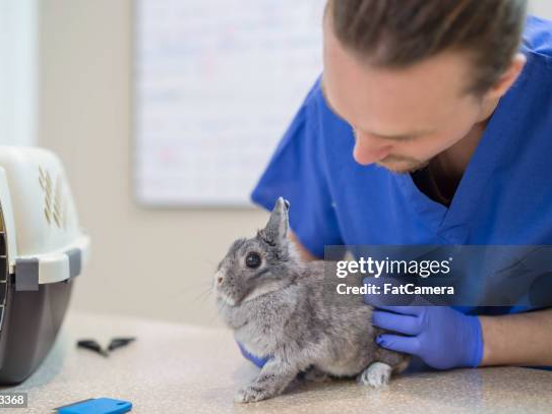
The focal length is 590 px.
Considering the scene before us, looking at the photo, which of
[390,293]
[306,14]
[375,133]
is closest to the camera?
[375,133]

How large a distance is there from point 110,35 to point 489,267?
1.88 metres

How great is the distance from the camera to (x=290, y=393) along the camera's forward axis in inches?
35.4

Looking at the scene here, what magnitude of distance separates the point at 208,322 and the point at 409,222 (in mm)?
1289

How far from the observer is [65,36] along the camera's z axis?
2.46m

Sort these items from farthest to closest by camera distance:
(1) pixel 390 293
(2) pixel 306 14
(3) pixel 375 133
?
(2) pixel 306 14 → (1) pixel 390 293 → (3) pixel 375 133

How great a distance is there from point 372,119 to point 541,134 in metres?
0.37

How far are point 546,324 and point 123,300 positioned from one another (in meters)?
1.77

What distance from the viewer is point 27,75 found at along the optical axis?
249 cm

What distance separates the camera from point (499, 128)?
96 cm

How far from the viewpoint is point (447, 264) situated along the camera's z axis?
1.03 m

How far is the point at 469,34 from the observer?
0.70 m

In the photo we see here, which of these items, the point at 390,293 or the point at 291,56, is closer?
the point at 390,293

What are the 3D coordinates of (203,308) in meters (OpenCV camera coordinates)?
(-0.27, 0.38, 2.19)

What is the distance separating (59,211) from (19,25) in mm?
1701

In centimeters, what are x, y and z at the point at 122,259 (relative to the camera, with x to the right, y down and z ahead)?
(-63, 22, 240)

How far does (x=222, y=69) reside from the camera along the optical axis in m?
2.25

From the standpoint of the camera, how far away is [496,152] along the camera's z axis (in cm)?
97

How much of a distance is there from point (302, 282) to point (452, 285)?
0.29 meters

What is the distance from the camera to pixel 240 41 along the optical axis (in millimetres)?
2227

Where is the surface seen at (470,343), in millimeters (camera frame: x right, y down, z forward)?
(331, 232, 1010)

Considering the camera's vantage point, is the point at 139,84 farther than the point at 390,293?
Yes
